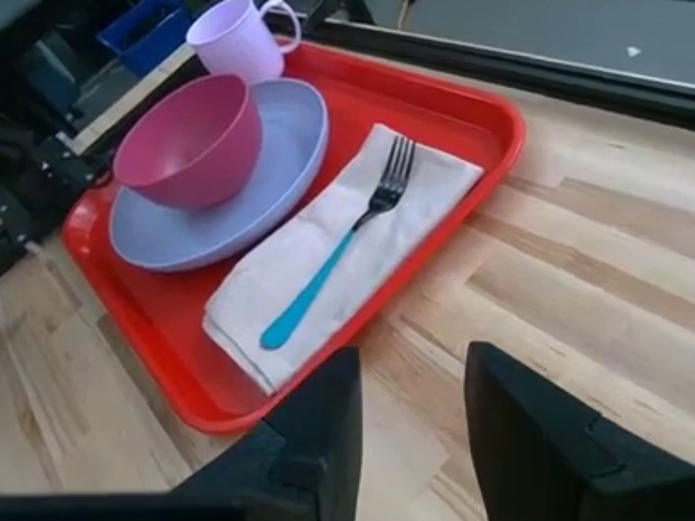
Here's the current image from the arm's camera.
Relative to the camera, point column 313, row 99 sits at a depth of 57.6 cm.
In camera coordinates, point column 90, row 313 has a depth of 57.7 cm.
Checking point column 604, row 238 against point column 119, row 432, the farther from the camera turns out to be point column 119, row 432.
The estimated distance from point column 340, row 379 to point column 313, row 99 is 51.9 cm.
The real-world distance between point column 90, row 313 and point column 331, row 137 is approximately 29.3 cm.
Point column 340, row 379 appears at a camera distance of 8.8 cm.
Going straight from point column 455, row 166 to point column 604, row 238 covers 13.2 cm.
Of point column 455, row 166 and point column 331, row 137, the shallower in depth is point column 455, row 166.
